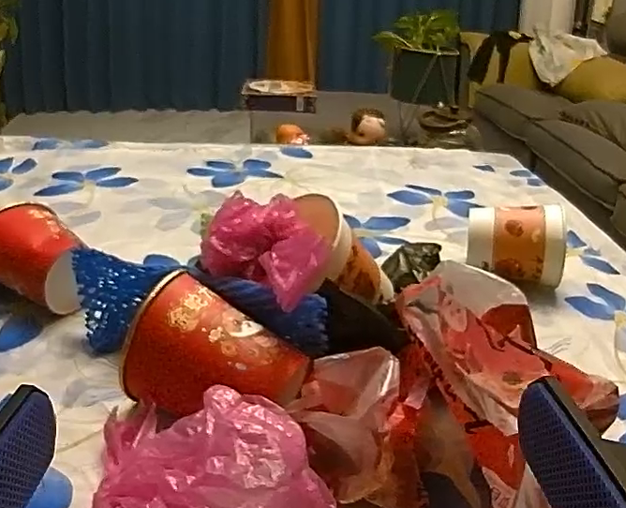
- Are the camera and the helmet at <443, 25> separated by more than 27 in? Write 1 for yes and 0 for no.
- I don't see the helmet anywhere in the frame.
- Point to a red cup.
- <201, 349>
- Determine whether pixel <197, 246> is located at a distance greater than 10 in from the camera. Write 1 for yes and 0 for no.
- 1
- Work out how much farther pixel <201, 13> lies from the camera than pixel <623, 98> does. Measure in inches. A rough figure will do.
- approx. 36 in
